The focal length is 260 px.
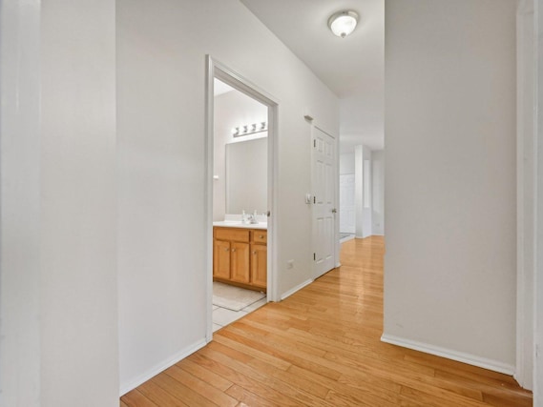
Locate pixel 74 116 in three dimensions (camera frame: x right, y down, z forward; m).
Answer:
(-0.63, -0.28, 0.84)

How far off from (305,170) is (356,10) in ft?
5.27

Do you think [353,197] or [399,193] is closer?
[399,193]

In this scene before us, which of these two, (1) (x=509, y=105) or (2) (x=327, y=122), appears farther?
(2) (x=327, y=122)

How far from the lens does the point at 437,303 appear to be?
1726 mm

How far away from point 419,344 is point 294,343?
857 millimetres

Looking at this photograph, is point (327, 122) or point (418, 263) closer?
point (418, 263)

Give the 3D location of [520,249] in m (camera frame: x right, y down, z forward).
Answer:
(1.39, 0.25, 1.43)

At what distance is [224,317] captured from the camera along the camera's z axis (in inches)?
90.4

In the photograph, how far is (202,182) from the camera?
6.09 ft

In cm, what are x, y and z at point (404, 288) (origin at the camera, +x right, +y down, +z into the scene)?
(94, 60, 183)

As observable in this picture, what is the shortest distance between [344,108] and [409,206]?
340 centimetres

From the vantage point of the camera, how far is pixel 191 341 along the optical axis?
1.76 metres

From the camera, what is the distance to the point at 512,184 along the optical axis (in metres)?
1.52

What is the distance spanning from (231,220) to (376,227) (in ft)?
19.2

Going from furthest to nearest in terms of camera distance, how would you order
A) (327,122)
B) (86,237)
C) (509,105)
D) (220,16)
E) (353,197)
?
1. (353,197)
2. (327,122)
3. (220,16)
4. (509,105)
5. (86,237)

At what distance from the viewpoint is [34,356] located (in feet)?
1.66

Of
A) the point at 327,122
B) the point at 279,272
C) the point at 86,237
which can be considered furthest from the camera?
the point at 327,122

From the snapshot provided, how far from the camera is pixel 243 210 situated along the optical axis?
381 centimetres

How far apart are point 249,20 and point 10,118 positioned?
2.37 m

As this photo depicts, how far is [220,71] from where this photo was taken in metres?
2.02

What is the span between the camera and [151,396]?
1353 mm

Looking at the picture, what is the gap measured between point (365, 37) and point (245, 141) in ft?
6.30
